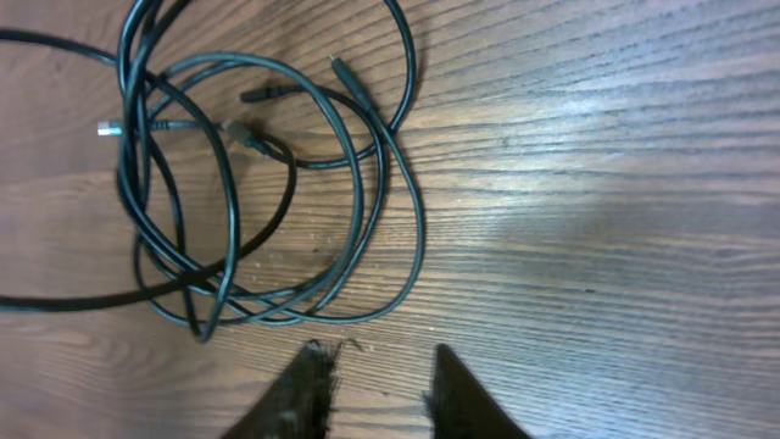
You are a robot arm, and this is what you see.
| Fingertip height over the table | 11.7cm |
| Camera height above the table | 19.6cm |
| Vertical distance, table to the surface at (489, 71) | 0.0cm |
